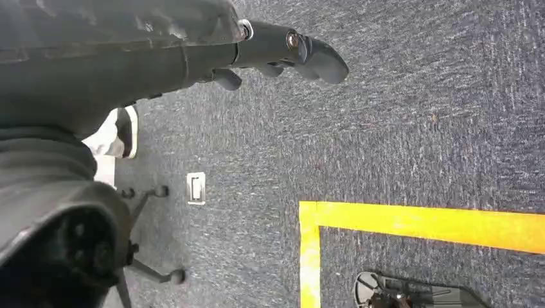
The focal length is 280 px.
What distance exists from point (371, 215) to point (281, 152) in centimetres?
29.5

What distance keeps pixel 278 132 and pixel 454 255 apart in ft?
1.60

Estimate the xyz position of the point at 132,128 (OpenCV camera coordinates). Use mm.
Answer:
(-745, -154, 1400)

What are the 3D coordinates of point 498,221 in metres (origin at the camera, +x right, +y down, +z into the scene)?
(0.357, 0.103, 0.447)

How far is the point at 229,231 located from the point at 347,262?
0.44 metres

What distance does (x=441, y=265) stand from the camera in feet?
1.63

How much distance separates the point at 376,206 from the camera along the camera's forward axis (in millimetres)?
583

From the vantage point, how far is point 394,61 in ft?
1.86

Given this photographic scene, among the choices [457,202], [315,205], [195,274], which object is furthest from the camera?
[195,274]

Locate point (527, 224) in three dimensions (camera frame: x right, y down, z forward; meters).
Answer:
(0.385, 0.103, 0.425)

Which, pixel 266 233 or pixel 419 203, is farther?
pixel 266 233

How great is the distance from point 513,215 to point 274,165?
20.71 inches

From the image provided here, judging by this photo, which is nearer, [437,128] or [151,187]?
[437,128]

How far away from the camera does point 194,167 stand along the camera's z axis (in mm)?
1055

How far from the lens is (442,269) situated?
49.7 centimetres

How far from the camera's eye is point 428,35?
20.71 inches

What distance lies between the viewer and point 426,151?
0.52 meters

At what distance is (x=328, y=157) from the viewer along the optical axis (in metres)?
0.66

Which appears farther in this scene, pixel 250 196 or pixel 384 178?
pixel 250 196

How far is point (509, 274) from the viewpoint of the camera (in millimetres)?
436

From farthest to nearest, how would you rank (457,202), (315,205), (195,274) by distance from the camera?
(195,274) > (315,205) > (457,202)

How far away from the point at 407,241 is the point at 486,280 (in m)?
0.13

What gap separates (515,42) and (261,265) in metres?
0.76
